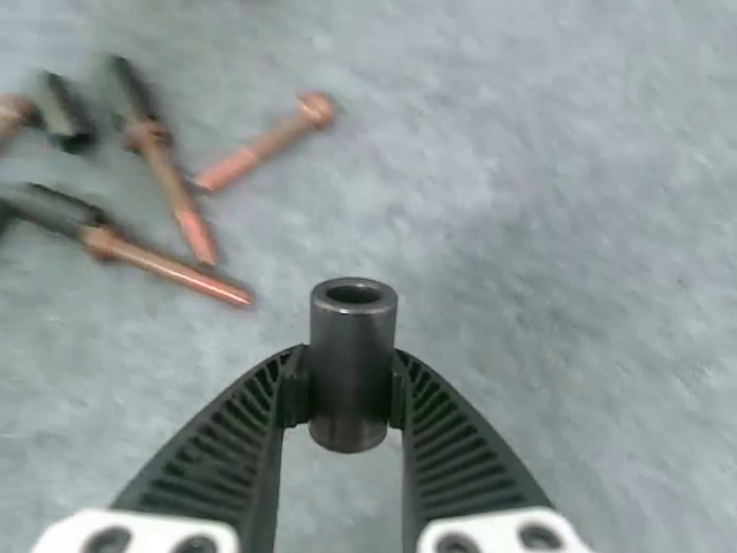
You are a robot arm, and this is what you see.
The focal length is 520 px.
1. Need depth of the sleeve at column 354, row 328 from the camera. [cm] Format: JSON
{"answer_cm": 11.5}
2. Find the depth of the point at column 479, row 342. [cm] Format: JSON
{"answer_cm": 24.3}
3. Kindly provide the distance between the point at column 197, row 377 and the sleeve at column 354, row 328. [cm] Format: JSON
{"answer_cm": 14.3}
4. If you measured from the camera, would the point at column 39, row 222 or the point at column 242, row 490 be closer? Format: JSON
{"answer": "point at column 242, row 490"}
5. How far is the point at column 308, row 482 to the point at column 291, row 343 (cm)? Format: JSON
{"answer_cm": 6.0}
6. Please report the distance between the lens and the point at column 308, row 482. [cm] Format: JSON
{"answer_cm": 22.3}
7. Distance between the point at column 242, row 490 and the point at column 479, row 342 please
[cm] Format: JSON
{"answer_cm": 17.3}
